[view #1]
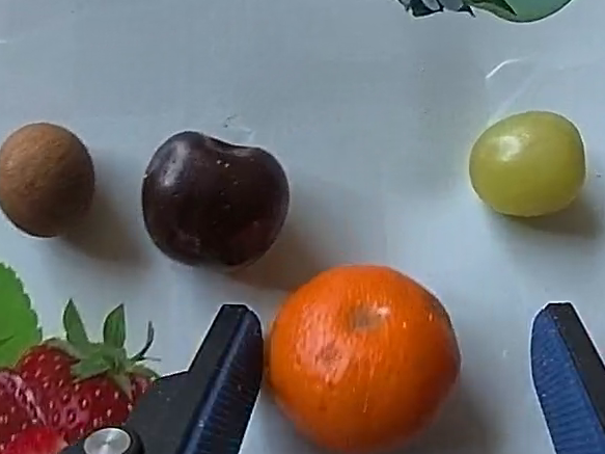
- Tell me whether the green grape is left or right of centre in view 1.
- Right.
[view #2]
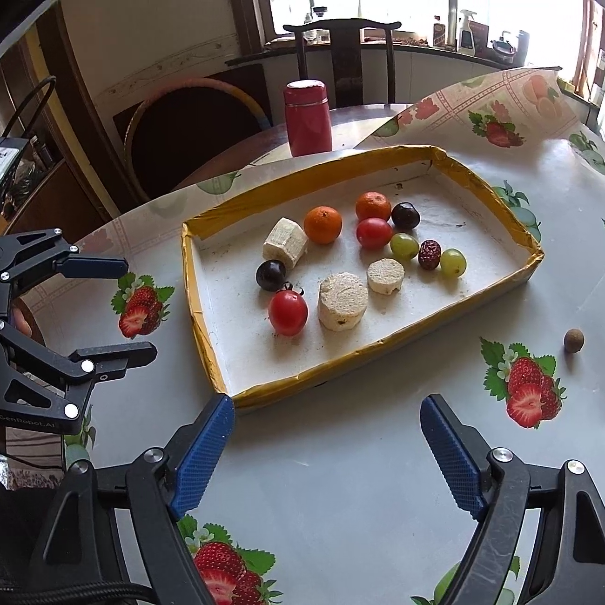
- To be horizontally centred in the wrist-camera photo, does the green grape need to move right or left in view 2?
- Left.
